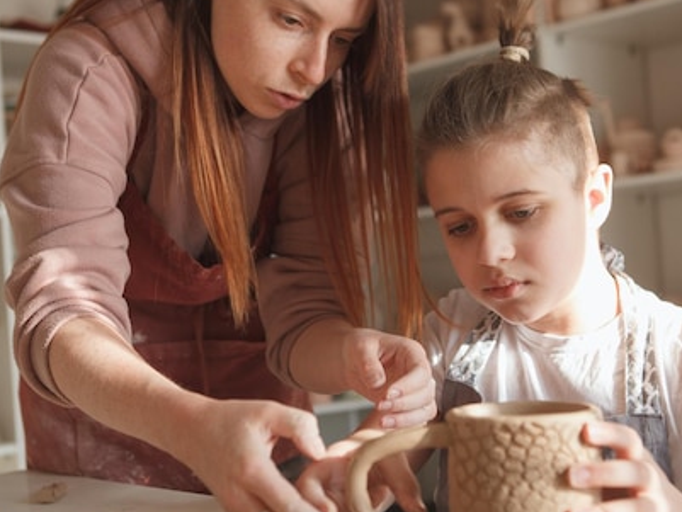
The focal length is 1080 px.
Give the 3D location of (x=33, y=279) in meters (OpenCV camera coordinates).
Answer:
(-0.30, 0.02, 1.08)

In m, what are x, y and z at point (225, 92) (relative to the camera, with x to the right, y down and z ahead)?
(-0.14, -0.20, 1.35)

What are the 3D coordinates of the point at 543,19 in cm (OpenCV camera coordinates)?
(55, -65, 298)

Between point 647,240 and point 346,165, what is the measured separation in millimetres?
1920

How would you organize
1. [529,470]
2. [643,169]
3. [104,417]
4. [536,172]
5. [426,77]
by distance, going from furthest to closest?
[426,77] > [643,169] > [536,172] > [104,417] > [529,470]

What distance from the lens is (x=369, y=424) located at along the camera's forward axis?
107 cm

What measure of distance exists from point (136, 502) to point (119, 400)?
0.27 meters

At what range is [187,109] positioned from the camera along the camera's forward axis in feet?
4.23

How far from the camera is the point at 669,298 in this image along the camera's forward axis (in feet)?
10.3

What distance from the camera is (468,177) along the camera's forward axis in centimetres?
125

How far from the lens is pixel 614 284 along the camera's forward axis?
1.34 meters

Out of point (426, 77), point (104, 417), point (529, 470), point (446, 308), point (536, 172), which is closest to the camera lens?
point (529, 470)

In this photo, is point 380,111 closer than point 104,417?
No

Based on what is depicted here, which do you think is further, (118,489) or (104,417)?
(118,489)

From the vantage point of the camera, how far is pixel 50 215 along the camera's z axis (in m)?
1.12

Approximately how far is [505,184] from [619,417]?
294mm

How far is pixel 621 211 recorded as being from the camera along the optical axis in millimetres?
3034

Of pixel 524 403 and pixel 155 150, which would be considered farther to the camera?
pixel 155 150

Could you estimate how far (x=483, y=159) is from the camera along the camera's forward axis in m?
1.25

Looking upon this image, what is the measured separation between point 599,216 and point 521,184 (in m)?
0.16

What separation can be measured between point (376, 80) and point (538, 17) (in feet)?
5.75

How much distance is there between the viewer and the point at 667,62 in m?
3.15

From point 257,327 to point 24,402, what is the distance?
353 mm
